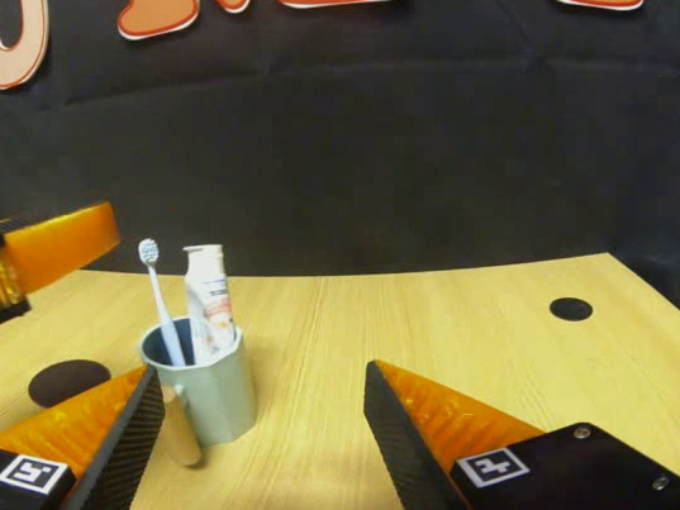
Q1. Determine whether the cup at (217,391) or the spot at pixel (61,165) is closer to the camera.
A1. The cup at (217,391).

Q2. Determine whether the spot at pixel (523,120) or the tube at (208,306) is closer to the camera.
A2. The tube at (208,306).

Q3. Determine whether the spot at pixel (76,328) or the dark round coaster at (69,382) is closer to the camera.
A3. The dark round coaster at (69,382).

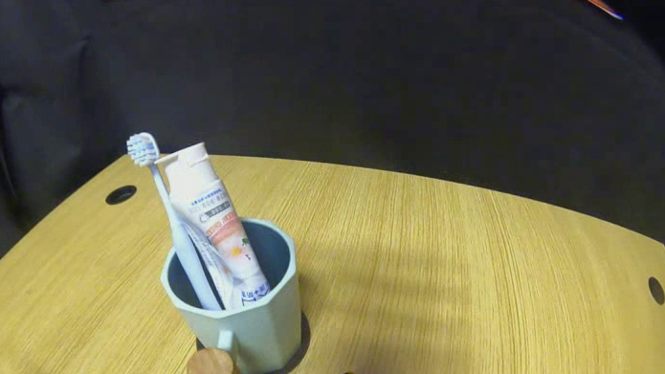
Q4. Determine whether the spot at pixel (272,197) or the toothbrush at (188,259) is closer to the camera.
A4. The toothbrush at (188,259).

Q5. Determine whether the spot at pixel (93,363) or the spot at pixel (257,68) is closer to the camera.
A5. The spot at pixel (93,363).

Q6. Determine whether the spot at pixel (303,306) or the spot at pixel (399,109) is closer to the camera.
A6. The spot at pixel (303,306).

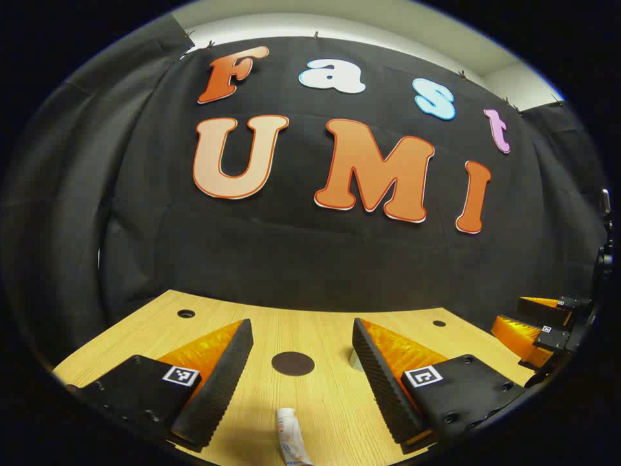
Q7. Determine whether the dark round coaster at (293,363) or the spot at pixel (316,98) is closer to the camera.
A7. The dark round coaster at (293,363).

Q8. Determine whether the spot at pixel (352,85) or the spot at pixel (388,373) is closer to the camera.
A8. The spot at pixel (388,373).

